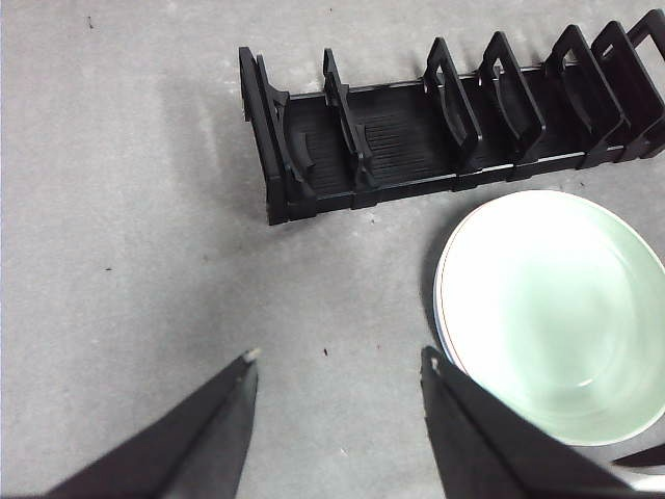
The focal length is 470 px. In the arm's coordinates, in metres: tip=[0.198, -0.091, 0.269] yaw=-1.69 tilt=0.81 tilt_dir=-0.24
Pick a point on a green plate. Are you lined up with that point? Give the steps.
Green plate: at (551, 288)
Where the gripper would land if it went straight down: (298, 435)
Gap right in the picture ≈ 0.219 m
Gap up in the picture ≈ 0.123 m
Picture right, in the arm's axes = (cos(yaw), sin(yaw)) = (cos(-1.69), sin(-1.69)) = (-0.119, -0.993)
Picture up, in the arm's axes = (-sin(yaw), cos(yaw)) = (0.993, -0.119)
Move = gap right × picture right + gap up × picture up = 0.219 × (-0.119, -0.993) + 0.123 × (0.993, -0.119) = (0.096, -0.232) m
New position = tip + move = (0.198, -0.091) + (0.096, -0.232) = (0.294, -0.323) m
Distance to move = √(0.096² + (-0.232)²) = 0.251 m
Lined up (within 0.02 m)? 0.251 ≥ 0.02, so no
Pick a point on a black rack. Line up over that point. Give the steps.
Black rack: at (437, 155)
Where the gripper would land if it went straight down: (298, 435)
Gap right in the picture ≈ 0.119 m
Gap up in the picture ≈ 0.242 m
Picture right, in the arm's axes = (cos(yaw), sin(yaw)) = (cos(-1.69), sin(-1.69)) = (-0.119, -0.993)
Picture up, in the arm's axes = (-sin(yaw), cos(yaw)) = (0.993, -0.119)
Move = gap right × picture right + gap up × picture up = 0.119 × (-0.119, -0.993) + 0.242 × (0.993, -0.119) = (0.226, -0.147) m
New position = tip + move = (0.198, -0.091) + (0.226, -0.147) = (0.424, -0.238) m
Distance to move = √(0.226² + (-0.147)²) = 0.270 m
Already lined up (within 0.02 m)? 0.270 ≥ 0.02, so no
